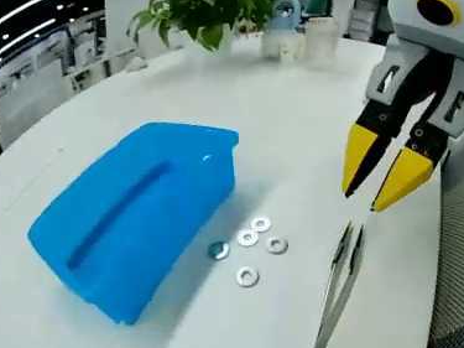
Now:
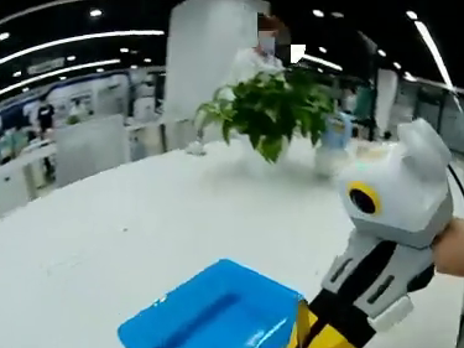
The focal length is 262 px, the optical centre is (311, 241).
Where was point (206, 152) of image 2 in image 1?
[147, 65]
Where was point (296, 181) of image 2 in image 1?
[241, 66]
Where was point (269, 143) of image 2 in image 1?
[208, 30]
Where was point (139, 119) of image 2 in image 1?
[80, 65]
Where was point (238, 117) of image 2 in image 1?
[175, 15]
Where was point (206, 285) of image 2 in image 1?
[127, 156]
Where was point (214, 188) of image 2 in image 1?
[155, 89]
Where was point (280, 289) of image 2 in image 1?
[209, 136]
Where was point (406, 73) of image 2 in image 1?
out of view
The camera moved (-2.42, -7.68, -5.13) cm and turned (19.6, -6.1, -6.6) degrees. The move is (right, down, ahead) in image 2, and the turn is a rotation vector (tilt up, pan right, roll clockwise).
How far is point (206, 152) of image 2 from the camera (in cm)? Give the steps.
Same point in image 1: (147, 65)
Lens distortion: too large to triangulate
Estimated depth ≈ 99.4 cm
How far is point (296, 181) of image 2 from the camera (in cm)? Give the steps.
Same point in image 1: (241, 66)
Lens distortion: too large to triangulate
Estimated depth ≈ 75.0 cm
